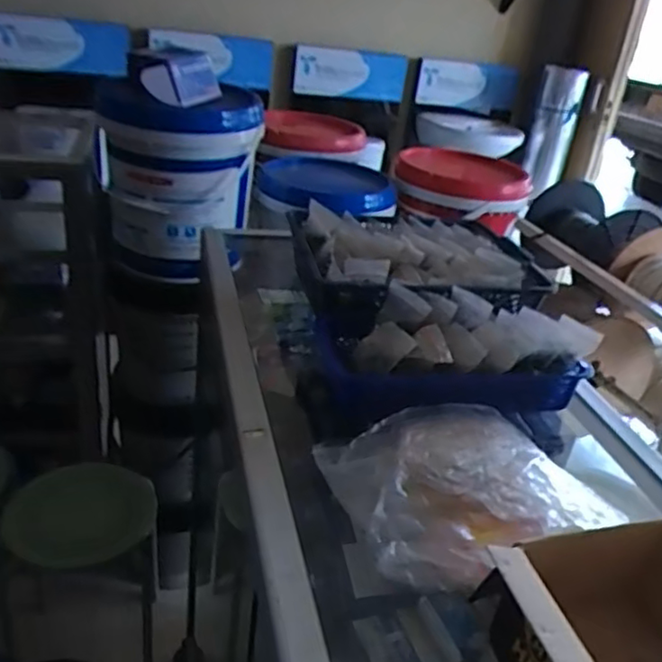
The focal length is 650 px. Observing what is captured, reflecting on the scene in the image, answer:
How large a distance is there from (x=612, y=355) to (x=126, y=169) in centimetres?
129.5

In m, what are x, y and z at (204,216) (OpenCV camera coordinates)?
(-0.250, -0.226, 1.274)

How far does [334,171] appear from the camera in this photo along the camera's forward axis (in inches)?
63.20

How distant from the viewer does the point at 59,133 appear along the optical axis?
163.0cm

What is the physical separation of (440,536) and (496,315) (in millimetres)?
298

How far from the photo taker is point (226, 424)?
146.2 centimetres

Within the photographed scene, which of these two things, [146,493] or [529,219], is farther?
[529,219]

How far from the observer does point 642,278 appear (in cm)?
173.4

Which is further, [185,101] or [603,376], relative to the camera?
[603,376]

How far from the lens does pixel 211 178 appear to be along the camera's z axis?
4.030 ft

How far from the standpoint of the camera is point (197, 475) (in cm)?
156.1

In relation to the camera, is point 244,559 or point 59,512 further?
point 244,559

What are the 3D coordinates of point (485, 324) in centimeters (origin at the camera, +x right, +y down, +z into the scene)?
(16.2, -0.7, 67.5)

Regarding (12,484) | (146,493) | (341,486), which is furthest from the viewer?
(12,484)

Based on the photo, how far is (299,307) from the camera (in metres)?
1.077

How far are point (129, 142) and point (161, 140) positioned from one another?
0.067 metres

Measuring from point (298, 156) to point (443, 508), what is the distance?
1309 millimetres

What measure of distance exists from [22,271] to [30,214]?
13.87 inches

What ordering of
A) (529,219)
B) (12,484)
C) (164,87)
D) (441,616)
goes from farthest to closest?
(529,219)
(12,484)
(164,87)
(441,616)

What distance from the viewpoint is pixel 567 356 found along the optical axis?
0.664m

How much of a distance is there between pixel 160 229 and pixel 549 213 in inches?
55.44

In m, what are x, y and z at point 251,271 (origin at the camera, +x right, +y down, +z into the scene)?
(-0.164, -0.123, 1.336)

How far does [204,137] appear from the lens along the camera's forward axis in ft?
3.879
